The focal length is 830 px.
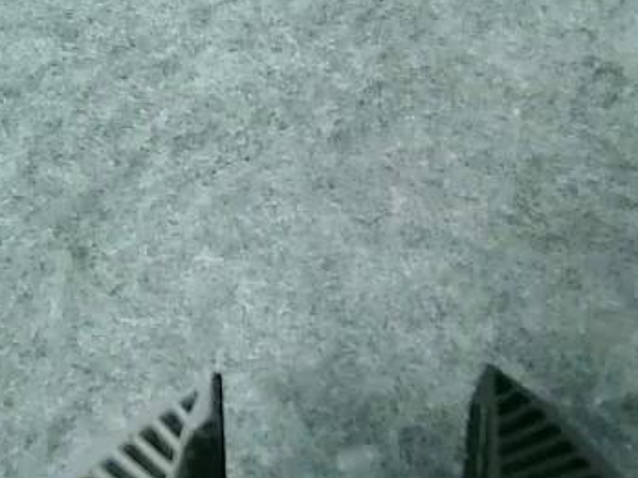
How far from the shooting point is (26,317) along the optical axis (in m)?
0.183

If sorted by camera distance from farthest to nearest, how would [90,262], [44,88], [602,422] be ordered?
[44,88] > [90,262] > [602,422]

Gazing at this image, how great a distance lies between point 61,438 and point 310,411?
0.053m

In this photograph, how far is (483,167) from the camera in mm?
188

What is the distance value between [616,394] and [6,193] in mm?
144

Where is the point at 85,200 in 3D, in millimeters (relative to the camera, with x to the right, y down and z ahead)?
(-55, -9, 194)

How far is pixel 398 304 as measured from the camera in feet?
0.580

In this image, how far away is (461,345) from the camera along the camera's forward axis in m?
0.172

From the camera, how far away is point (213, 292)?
0.181 metres

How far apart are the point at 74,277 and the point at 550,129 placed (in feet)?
0.373

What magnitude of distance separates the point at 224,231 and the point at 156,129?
1.31 inches

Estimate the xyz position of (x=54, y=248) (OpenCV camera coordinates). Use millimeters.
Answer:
(-61, 2, 189)

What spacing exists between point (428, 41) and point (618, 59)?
0.045 meters

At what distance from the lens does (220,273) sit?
0.601 feet

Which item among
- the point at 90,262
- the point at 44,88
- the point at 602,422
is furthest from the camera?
the point at 44,88

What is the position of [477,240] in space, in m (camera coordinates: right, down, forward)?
(0.035, 0.000, 0.181)

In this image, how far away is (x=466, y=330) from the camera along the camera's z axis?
173 mm

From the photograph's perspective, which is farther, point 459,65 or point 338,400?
point 459,65

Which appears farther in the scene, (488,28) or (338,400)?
(488,28)

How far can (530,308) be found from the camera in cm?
17.4

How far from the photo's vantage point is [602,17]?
0.665 feet
